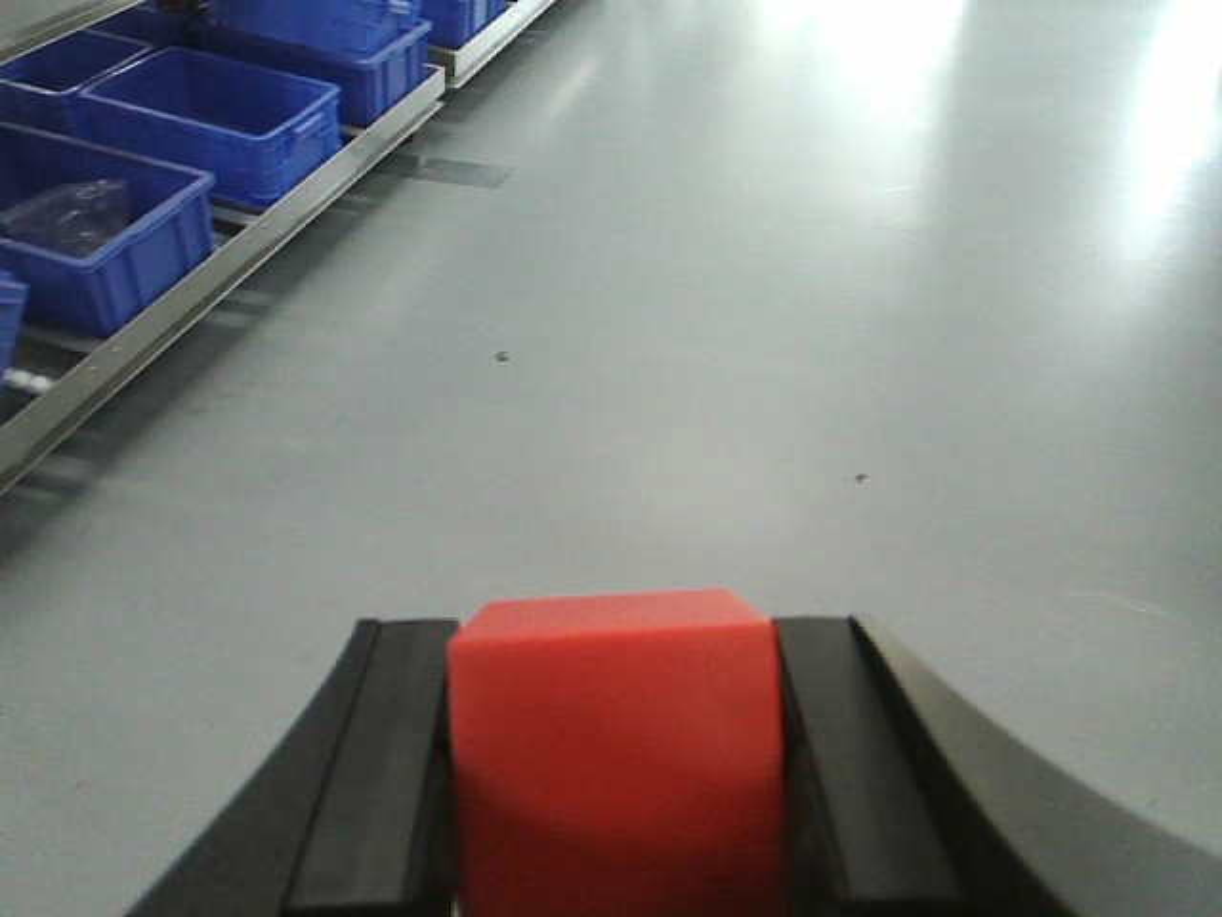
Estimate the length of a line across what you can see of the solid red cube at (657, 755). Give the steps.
Physical size ~ 3.5 cm
Edge pixels: (456, 762), (782, 752)
Size in pixels = sqrt((782 - 456)**2 + (762 - 752)**2) = 326 px
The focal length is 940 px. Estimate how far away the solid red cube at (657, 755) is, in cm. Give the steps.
Distance = focal length * physical size / size in pixels = 940 * 3.5 / 326 = 10.1 cm
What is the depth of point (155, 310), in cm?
165.0
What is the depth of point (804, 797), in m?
0.098
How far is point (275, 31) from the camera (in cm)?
217.4
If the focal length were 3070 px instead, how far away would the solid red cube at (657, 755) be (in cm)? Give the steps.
Distance = focal length * physical size / size in pixels = 3070 * 3.5 / 326 = 33.0 cm
